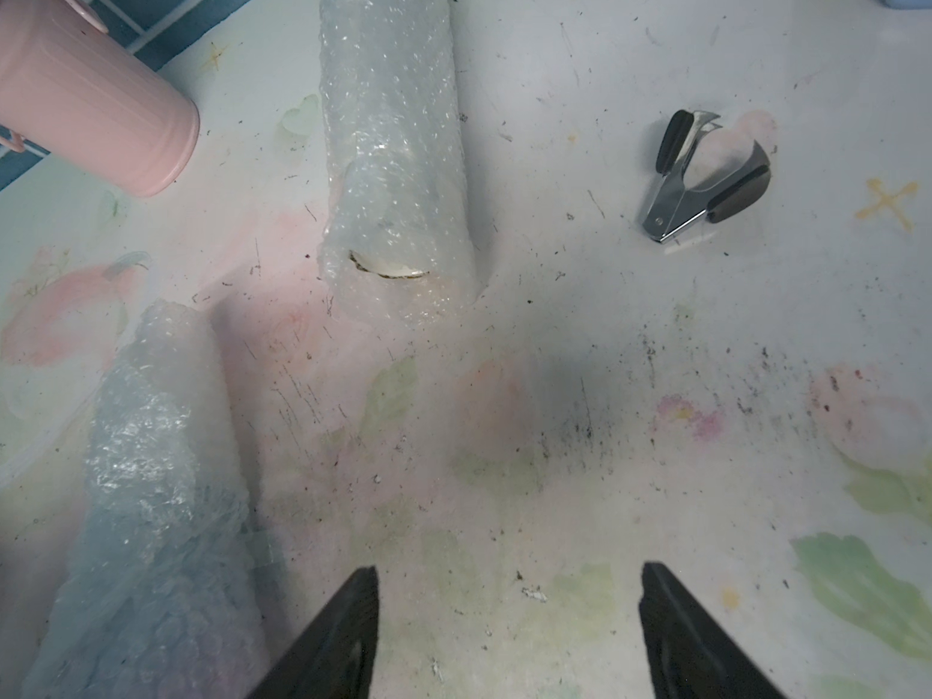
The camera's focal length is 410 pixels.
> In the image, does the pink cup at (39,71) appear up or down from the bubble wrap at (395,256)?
Up
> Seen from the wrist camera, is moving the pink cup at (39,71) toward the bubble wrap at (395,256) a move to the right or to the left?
Right
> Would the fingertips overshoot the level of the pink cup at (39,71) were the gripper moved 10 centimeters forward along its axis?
Nope
